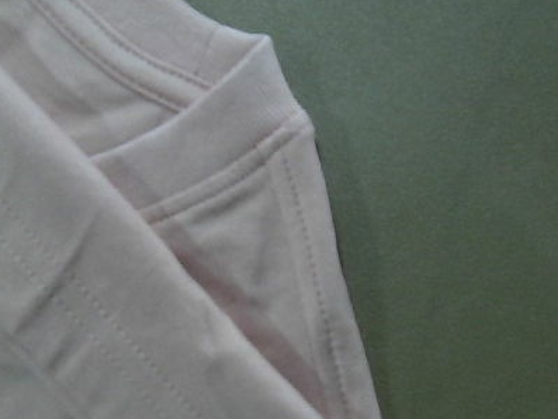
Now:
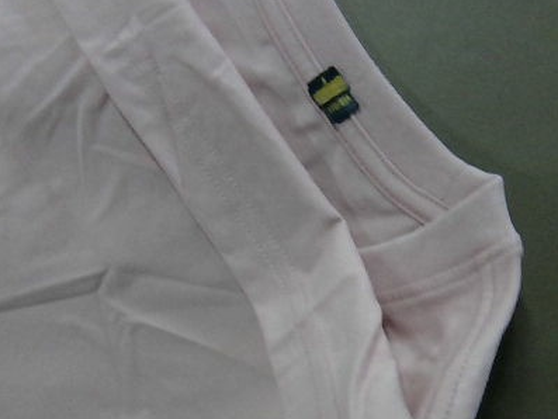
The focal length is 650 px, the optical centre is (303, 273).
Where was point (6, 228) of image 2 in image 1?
out of view
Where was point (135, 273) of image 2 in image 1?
out of view
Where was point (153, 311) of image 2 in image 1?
out of view
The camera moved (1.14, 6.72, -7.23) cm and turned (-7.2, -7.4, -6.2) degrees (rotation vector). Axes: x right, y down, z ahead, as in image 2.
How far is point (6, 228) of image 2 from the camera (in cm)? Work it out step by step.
Same point in image 1: out of view, so can't triangulate
Depth ≈ 24.7 cm
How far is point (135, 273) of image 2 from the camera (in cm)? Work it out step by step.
Same point in image 1: out of view, so can't triangulate
Depth ≈ 23.9 cm
